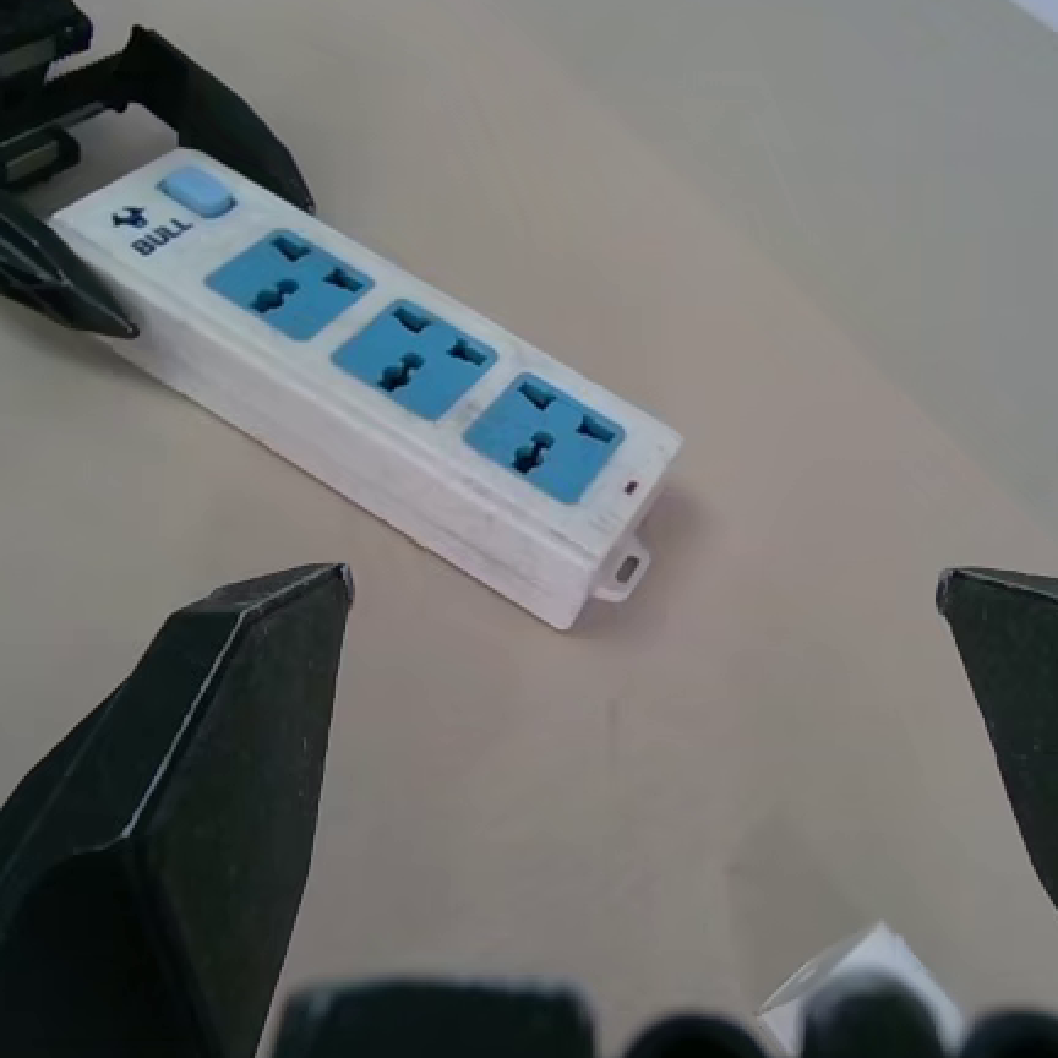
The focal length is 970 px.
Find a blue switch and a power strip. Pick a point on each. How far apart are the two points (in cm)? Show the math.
Blue switch: pixel (194, 189), depth ≈ 27.9 cm
Power strip: pixel (520, 471), depth ≈ 26.5 cm
Difference across the image ≈ 12.6 cm
Depth difference = 27.9 − 26.5 = 1.4 cm
Total distance = √(difference across the image² + depth difference²) = √(12.6² + 1.4²) = 12.7 cm
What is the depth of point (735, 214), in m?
0.410
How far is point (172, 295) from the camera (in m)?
0.258
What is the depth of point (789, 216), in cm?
42.0
